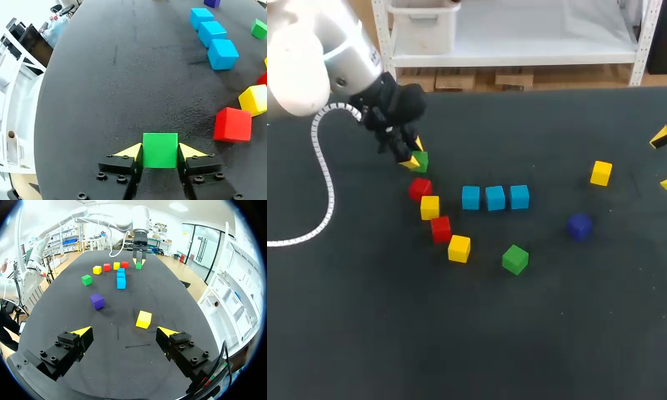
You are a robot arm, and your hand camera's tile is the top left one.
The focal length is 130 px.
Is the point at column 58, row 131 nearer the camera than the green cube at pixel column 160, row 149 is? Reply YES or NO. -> NO
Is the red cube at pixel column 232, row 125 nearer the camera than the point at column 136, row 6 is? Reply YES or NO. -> YES
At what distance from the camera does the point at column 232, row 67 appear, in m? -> Roughly 0.123 meters.
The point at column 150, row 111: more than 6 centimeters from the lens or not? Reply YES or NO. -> YES
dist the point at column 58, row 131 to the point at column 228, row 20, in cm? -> Roughly 37.2 centimeters in a straight line.
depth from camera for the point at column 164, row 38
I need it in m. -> Maybe 0.175 meters.
